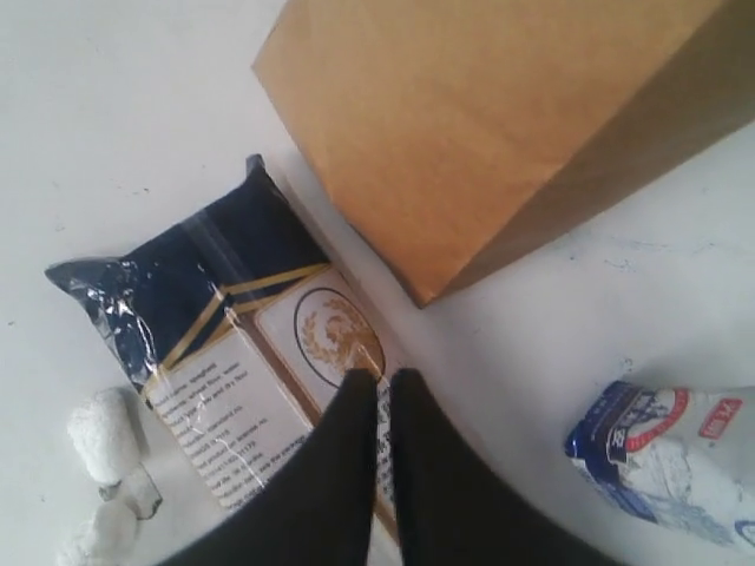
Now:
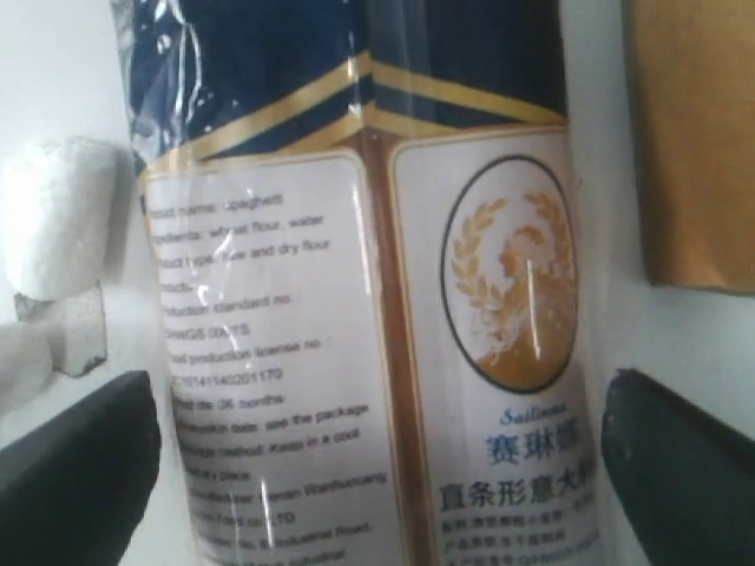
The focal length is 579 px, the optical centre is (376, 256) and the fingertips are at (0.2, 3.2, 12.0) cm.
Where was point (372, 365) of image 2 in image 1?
[295, 415]
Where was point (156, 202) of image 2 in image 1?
[156, 398]
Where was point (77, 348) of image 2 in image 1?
[143, 502]
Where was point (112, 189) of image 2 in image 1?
[126, 409]
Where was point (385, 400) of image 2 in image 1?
[309, 427]
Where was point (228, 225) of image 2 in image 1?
[196, 389]
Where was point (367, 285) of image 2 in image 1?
[274, 380]
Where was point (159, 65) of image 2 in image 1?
[131, 337]
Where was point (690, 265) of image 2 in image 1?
[422, 293]
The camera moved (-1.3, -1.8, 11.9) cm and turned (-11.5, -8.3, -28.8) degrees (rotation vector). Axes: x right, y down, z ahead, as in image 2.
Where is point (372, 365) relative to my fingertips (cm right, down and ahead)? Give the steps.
In image 1: (295, 415)
Lens distortion: small
Without the rotation = (295, 415) rotated by (11.5, 8.3, 28.8) degrees = (342, 263)
Parallax in y = 263 - 365 = -102 px
Pixels from centre = 263 - 256 = 7 px
Depth = (focal length × move down - pixels from centre × move ahead) / parallax = (579 × (-1.8) - 7 × 11.9) / (-102) = (-1042.2 - 83.3) / (-102) = -1125.5 / (-102) = 11.0 cm
Right of the camera = (x - centre x) × depth / focal length = (372 - 376) × 11.0 / 579 = -0.1 cm
Down from the camera = (y - centre y) × depth / focal length = (365 - 256) × 11.0 / 579 = 2.1 cm
Offset = (right, down, depth) - fingertips = (-0.1, 2.1, 11.0) - (0.2, 3.2, 12.0) = (-0.3, -1.1, -1.0) cm
Between the fingers? maybe
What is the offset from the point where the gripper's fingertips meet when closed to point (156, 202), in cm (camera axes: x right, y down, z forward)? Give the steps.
In image 1: (156, 398)
Lens distortion: small
Without the rotation = (156, 398) rotated by (11.5, 8.3, 28.8) degrees = (236, 184)
Parallax in x = 236 - 156 = 80 px
Pixels from centre = 236 - 376 = -140 px
Depth = (focal length × move right - pixels from centre × move ahead) / parallax = (579 × (-1.3) - (-140) × 11.9) / 80 = (-752.7 - (-1666)) / 80 = 913.3 / 80 = 11.4 cm
Right of the camera = (x - centre x) × depth / focal length = (156 - 376) × 11.4 / 579 = -4.3 cm
Down from the camera = (y - centre y) × depth / focal length = (202 - 256) × 11.4 / 579 = -1.1 cm
Offset = (right, down, depth) - fingertips = (-4.3, -1.1, 11.4) - (0.2, 3.2, 12.0) = (-4.5, -4.3, -0.6) cm
Between the fingers? no
